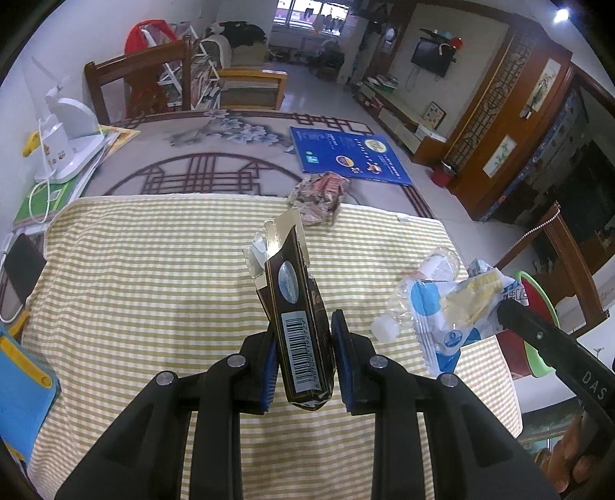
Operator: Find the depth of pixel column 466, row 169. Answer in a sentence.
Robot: That's 192.4cm.
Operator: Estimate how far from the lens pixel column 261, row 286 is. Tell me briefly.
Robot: 11.5cm.
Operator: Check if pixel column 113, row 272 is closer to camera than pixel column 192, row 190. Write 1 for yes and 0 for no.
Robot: 1
